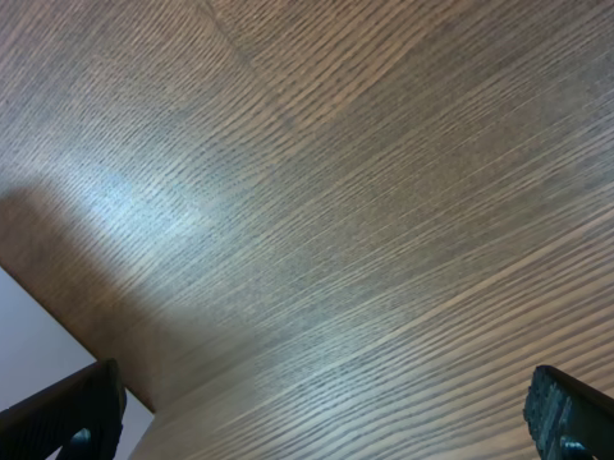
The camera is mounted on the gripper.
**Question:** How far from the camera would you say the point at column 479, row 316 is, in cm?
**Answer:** 23.4 centimeters

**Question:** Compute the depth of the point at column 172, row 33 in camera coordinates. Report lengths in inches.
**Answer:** 8.1 inches

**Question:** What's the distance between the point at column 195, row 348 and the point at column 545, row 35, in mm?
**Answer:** 267 millimeters

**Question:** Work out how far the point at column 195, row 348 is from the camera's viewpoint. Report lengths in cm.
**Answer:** 28.4 centimeters

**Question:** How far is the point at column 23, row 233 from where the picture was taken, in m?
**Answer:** 0.272 meters

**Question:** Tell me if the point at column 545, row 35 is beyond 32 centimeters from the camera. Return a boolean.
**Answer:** false

